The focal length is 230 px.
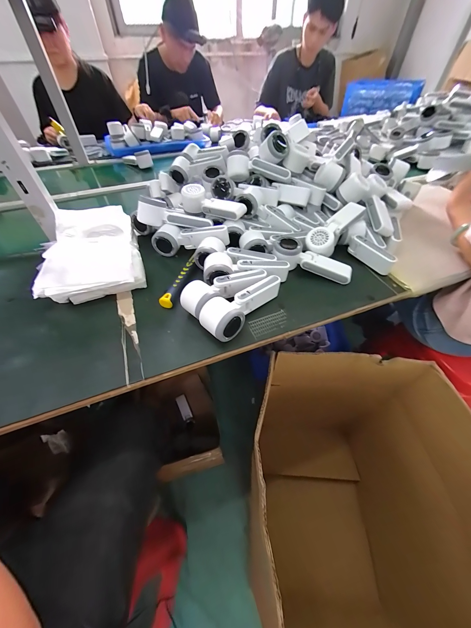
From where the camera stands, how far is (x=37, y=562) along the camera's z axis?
0.318m

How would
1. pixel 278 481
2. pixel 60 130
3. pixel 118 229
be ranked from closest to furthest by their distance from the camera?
1. pixel 118 229
2. pixel 278 481
3. pixel 60 130

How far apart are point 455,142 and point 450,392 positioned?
1042 millimetres

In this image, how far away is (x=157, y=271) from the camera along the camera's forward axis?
52.0cm

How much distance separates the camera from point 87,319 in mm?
420

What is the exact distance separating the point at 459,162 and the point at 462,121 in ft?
1.893

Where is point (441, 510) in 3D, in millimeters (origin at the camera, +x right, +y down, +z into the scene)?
(558, 531, 624)

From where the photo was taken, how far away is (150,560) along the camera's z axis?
1.752ft

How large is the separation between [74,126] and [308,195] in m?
1.310

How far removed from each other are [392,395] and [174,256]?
2.244 feet

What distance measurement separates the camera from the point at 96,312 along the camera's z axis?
1.415 ft

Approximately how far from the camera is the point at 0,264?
1.635 ft

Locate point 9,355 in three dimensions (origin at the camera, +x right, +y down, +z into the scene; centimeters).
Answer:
(-35.8, 6.6, 36.5)

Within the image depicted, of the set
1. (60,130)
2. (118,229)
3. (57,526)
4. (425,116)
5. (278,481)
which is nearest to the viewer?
(57,526)

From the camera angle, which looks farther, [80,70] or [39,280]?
[80,70]

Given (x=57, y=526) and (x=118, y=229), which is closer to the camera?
(x=57, y=526)

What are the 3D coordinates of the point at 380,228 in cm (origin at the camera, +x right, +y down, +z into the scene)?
(31.8, -18.8, 50.6)

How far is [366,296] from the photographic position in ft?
1.499

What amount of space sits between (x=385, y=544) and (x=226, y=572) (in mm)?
480

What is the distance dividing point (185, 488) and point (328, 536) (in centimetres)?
49.7

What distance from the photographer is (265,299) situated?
1.401 ft

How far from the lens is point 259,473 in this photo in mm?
387

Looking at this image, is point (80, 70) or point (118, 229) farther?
point (80, 70)
